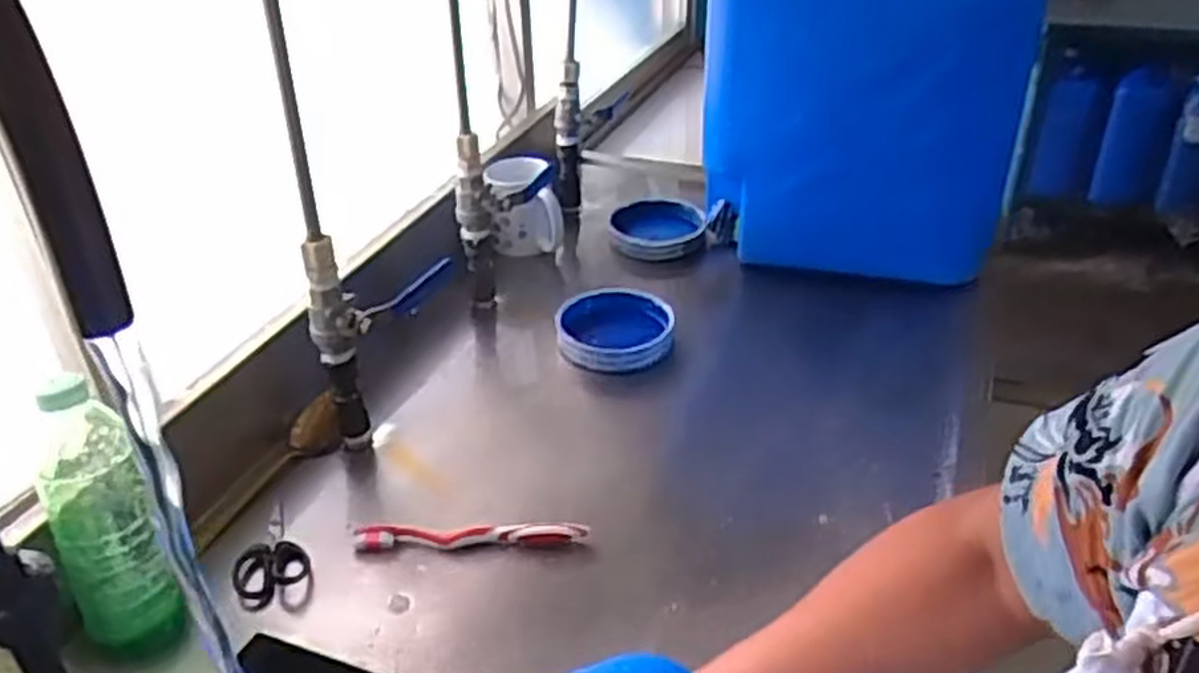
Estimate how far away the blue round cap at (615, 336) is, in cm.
94.7
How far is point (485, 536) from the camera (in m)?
0.713
